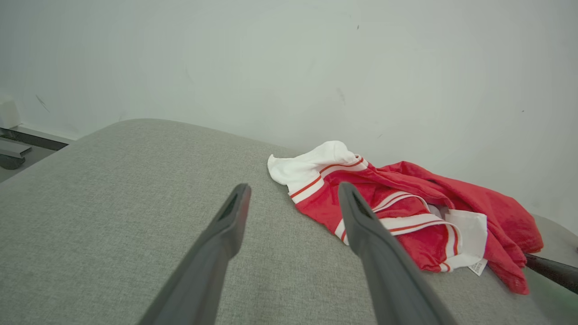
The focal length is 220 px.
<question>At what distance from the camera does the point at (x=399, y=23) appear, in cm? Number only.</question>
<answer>52.9</answer>
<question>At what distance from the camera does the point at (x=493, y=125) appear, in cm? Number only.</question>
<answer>64.1</answer>
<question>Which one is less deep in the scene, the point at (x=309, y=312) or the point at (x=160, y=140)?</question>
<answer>point at (x=309, y=312)</answer>
